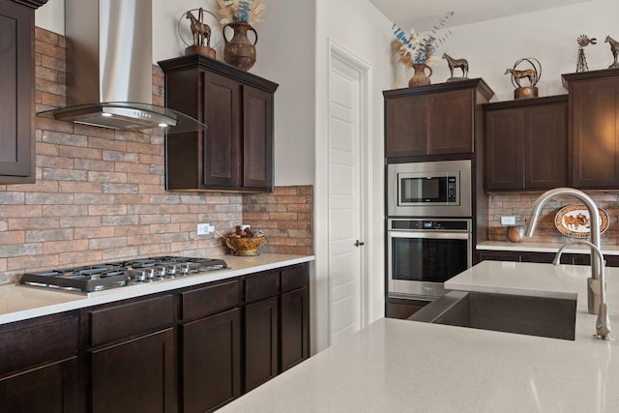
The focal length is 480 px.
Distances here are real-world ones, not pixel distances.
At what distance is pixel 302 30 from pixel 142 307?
8.16 ft

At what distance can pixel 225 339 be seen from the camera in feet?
9.21

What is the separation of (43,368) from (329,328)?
2.35 meters

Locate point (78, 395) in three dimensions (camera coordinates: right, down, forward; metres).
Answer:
(-0.96, 0.78, 2.01)

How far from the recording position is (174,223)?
11.0 feet

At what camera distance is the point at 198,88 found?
3.12 meters

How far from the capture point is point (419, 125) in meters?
4.82

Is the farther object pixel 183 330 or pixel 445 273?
pixel 445 273

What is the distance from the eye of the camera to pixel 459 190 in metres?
4.59

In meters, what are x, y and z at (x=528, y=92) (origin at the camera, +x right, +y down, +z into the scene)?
(2.11, -1.10, 4.66)

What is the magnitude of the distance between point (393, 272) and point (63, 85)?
11.2ft

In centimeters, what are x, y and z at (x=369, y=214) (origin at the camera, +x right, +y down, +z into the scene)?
(59, 8, 470)

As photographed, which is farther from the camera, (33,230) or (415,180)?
(415,180)

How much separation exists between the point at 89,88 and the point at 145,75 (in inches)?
14.4

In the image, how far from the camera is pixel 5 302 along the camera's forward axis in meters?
1.97

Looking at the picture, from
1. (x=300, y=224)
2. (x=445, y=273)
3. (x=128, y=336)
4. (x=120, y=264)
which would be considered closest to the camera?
(x=128, y=336)

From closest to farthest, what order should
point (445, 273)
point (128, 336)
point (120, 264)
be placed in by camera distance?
point (128, 336) < point (120, 264) < point (445, 273)

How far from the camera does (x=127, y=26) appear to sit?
9.02 feet

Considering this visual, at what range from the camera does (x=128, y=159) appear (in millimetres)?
3018

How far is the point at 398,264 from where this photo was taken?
16.0 ft

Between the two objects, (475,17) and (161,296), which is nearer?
(161,296)

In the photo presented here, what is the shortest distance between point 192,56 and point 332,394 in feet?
8.56

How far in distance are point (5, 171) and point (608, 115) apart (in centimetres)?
454
